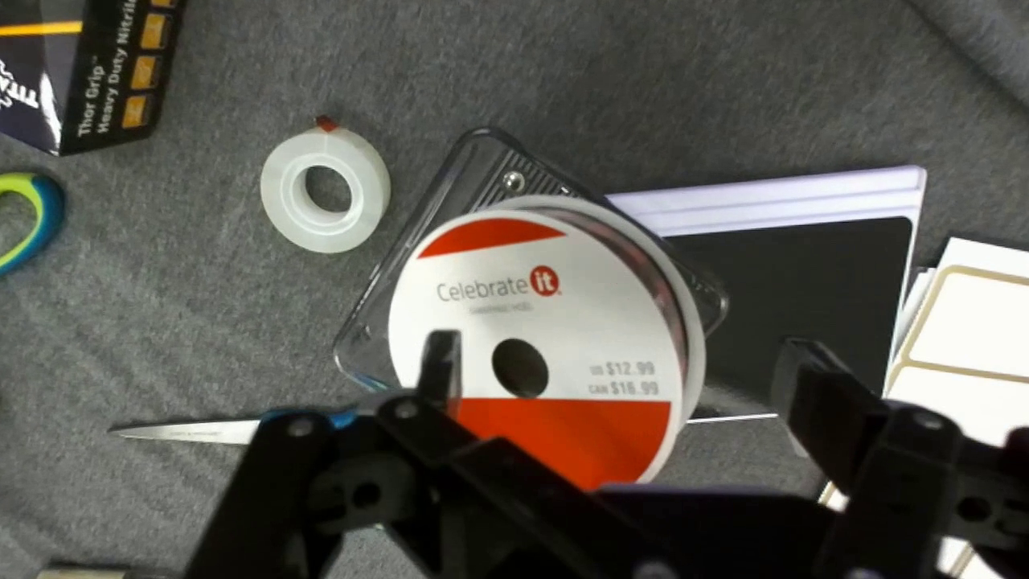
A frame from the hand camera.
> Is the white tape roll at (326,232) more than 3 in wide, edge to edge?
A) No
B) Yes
A) No
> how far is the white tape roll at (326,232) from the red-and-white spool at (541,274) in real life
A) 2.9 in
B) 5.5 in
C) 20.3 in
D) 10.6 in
B) 5.5 in
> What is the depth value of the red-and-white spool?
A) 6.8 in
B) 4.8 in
A) 6.8 in
